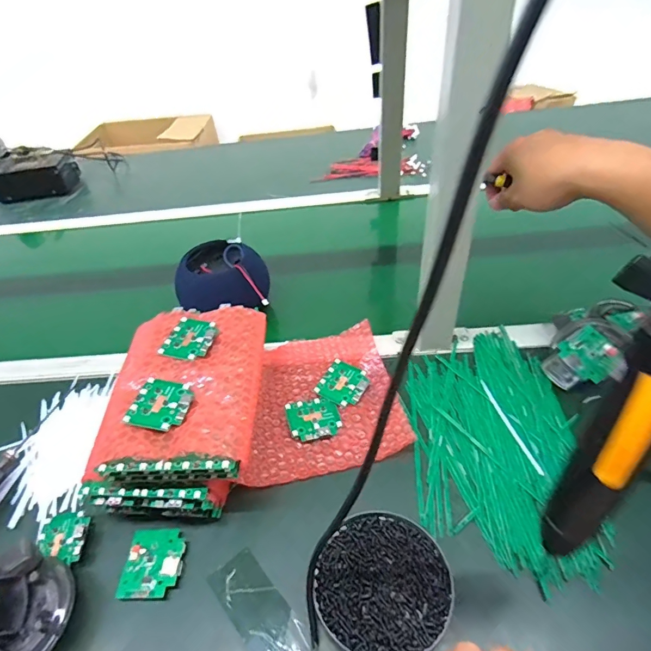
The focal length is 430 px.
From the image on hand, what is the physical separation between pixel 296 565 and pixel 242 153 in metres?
1.100

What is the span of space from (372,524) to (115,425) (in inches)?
9.97

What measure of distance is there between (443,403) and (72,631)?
0.421m

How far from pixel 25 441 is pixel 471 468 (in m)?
0.507

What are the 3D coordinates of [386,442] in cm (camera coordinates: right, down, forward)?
(6.4, 12.6, 45.3)

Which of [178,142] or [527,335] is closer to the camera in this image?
[527,335]

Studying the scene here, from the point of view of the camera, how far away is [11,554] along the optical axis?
14.69 inches

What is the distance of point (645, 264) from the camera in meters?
0.368

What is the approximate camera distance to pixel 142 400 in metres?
0.401

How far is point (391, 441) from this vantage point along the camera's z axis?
45.1 centimetres

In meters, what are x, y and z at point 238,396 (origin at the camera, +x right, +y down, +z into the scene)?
(-0.085, 0.069, 0.404)

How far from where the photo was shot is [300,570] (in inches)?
14.75

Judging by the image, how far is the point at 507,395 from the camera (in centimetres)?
49.1

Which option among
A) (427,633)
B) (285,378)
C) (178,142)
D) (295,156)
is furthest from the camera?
(178,142)

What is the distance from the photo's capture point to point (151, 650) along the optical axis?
33.9 centimetres

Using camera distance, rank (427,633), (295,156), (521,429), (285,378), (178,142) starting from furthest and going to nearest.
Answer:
(178,142)
(295,156)
(285,378)
(521,429)
(427,633)

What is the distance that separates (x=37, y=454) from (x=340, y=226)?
2.192 ft

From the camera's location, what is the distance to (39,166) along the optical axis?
102.3 centimetres

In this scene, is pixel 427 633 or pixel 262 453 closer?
pixel 427 633

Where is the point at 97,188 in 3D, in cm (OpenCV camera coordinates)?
(-60.3, -36.0, 111.6)

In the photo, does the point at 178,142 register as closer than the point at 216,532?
No

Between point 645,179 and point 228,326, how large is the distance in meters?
0.398

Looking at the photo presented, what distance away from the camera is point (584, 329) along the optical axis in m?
0.519
